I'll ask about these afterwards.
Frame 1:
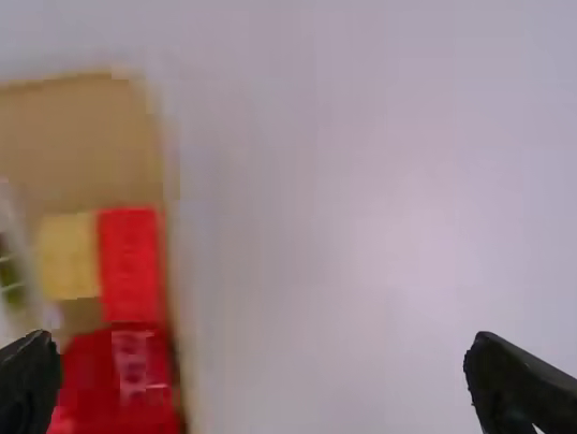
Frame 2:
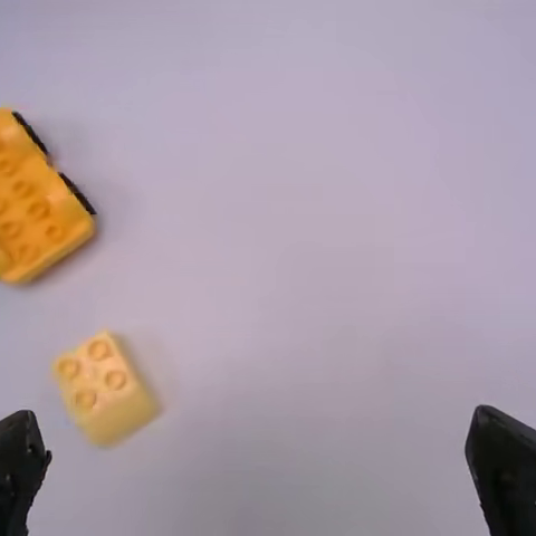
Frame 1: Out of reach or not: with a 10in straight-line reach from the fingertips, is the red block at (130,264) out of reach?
no
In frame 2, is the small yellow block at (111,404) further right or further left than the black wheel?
right
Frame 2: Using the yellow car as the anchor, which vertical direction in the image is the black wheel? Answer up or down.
up
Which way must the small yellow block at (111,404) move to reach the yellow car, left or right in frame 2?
left
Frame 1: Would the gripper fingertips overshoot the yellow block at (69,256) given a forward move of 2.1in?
no
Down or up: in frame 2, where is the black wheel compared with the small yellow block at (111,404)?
up
